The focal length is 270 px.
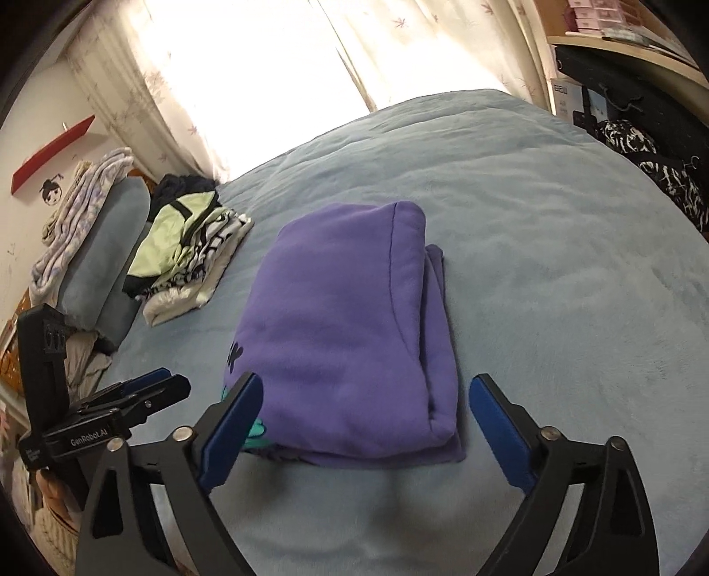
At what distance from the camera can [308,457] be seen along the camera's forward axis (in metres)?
0.309

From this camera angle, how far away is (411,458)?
10.98 inches

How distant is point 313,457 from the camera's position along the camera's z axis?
1.010ft

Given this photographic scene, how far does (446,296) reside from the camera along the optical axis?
414 mm

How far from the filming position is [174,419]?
0.428 m

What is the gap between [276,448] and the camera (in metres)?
0.317

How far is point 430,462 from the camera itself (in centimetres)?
27.1

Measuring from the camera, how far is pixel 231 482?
12.31 inches
